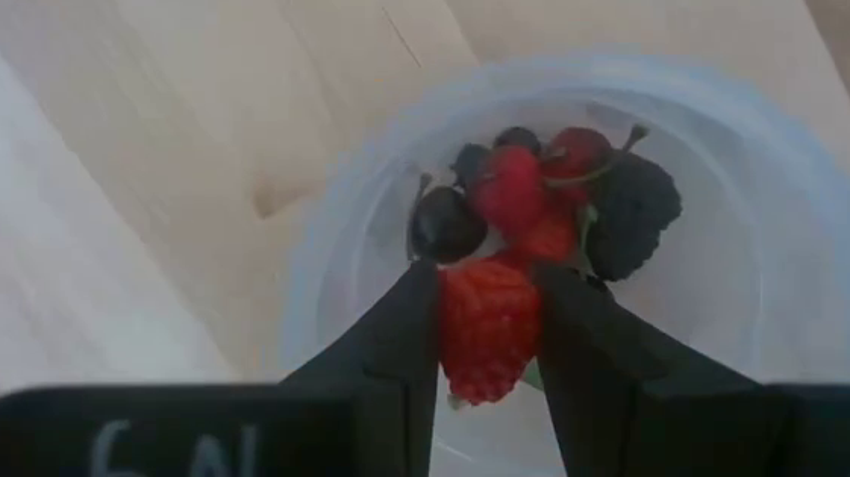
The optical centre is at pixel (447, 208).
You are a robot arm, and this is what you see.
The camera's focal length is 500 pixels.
**in camera coordinates (x right, y up, z backward), what is the position of the bright red berry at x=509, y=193? use m.**
(0.019, 0.003, -0.142)

